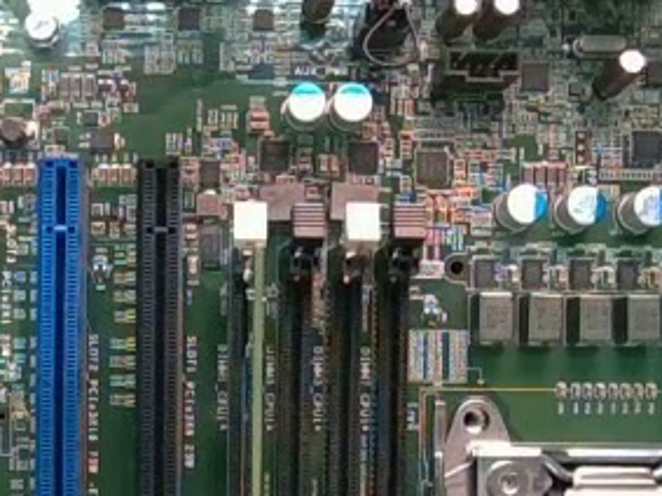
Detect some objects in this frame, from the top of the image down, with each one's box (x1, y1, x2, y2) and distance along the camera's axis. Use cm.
- cylindrical capacitor: [330, 82, 374, 133], 18.9 cm
- cylindrical capacitor: [494, 182, 547, 232], 19.1 cm
- cylindrical capacitor: [552, 185, 606, 234], 19.1 cm

